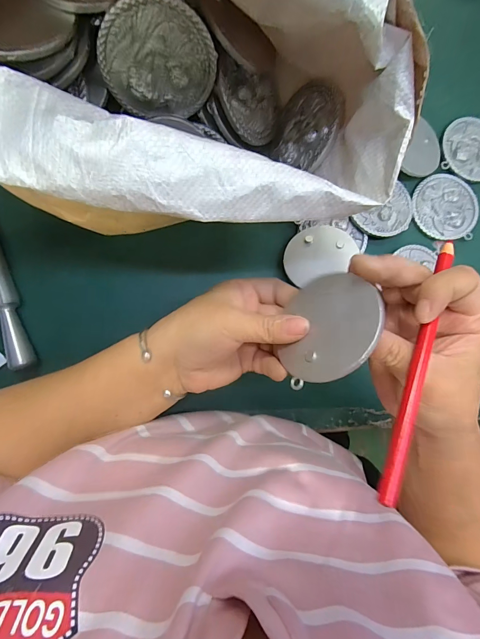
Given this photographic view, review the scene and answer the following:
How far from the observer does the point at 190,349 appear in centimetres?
21.4

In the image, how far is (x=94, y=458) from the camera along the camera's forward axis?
205mm

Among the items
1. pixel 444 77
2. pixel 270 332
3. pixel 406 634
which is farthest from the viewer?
pixel 444 77

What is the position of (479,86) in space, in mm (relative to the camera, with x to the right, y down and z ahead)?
(291, -283, 395)

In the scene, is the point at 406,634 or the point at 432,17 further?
the point at 432,17

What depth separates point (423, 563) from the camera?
0.566 feet

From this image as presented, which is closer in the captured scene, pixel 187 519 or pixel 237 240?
pixel 187 519

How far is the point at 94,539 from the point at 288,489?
12.0cm

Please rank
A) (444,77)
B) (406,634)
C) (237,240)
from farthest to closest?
(444,77), (237,240), (406,634)

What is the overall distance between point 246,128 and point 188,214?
12.0 centimetres

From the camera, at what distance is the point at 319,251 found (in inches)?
13.00

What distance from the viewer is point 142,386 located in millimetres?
224

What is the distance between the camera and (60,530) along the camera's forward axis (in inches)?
6.19

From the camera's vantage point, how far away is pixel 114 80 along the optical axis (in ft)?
0.71

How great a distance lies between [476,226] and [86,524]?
448 mm

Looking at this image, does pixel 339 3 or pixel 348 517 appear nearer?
pixel 339 3

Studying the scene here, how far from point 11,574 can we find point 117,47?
0.28m

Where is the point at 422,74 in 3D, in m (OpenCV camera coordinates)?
(0.098, -0.132, 0.175)

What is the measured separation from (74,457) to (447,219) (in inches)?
16.30

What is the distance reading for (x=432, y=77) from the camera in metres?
0.39

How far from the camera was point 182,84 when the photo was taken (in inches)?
8.89

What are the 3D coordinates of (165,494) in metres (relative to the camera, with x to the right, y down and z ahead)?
(-0.043, 0.100, 0.186)

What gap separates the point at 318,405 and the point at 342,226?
0.624ft
